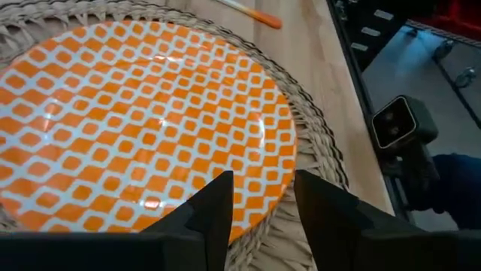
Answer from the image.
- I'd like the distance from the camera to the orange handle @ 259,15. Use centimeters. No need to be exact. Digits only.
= 36
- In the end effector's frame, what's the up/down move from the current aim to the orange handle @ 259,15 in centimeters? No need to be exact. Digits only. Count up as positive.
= 10
